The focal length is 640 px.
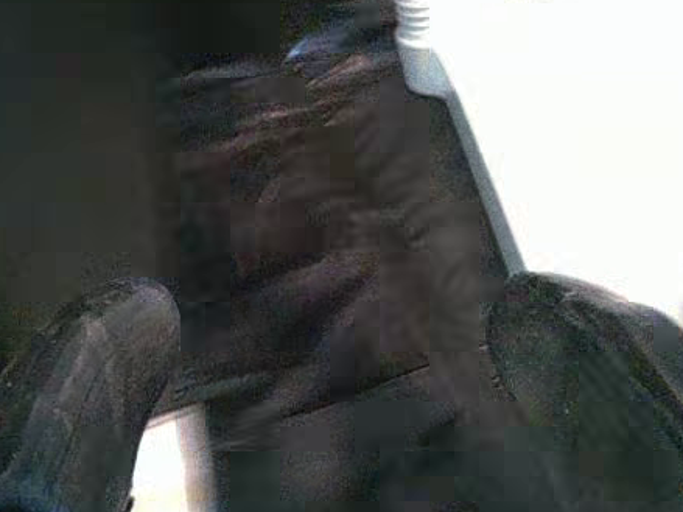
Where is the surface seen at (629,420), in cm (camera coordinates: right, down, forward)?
(3.1, 1.8, 7.1)

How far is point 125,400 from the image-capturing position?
79mm

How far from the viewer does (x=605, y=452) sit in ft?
0.25

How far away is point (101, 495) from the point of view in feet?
0.23

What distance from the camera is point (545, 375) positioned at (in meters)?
0.09

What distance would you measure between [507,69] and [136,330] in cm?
33.0

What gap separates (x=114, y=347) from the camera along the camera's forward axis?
0.08 m

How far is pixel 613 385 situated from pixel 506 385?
3.0 centimetres

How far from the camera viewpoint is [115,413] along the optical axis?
76mm

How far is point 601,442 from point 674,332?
0.01 metres

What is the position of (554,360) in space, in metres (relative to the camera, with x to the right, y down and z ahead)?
(0.028, 0.014, 0.087)

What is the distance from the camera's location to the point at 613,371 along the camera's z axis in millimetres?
74

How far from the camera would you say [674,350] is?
0.07 meters

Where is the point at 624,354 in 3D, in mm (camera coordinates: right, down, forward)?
(31, 11, 73)

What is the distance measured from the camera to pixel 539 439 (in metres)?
0.09
